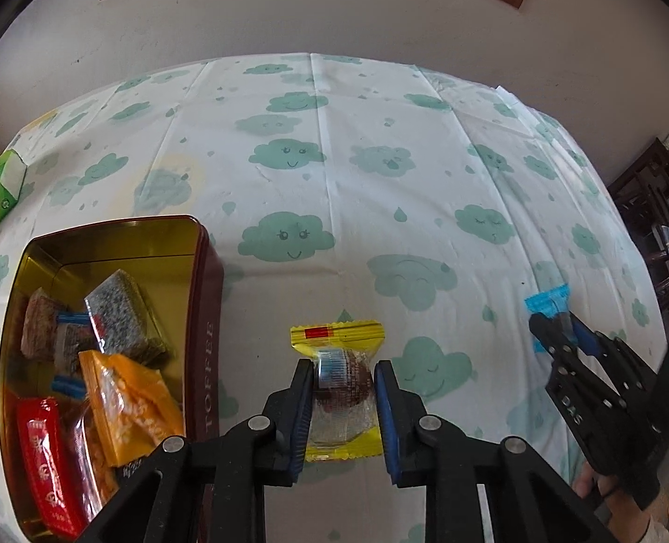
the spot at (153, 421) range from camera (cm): 10.2
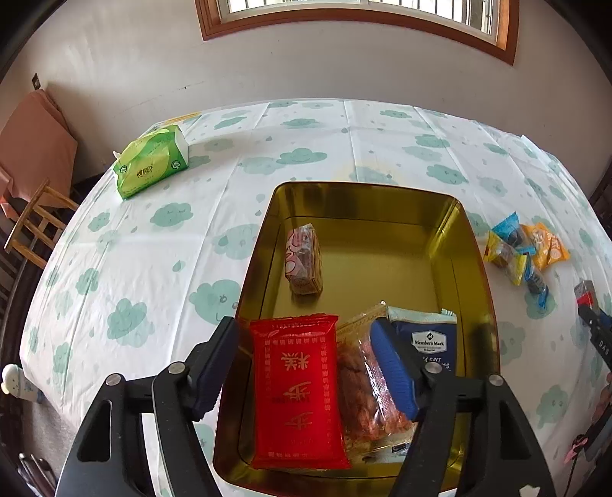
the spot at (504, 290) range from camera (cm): 17.9
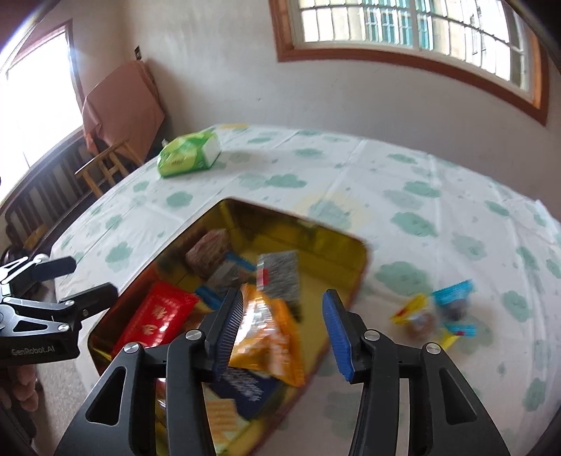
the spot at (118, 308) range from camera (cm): 15.8
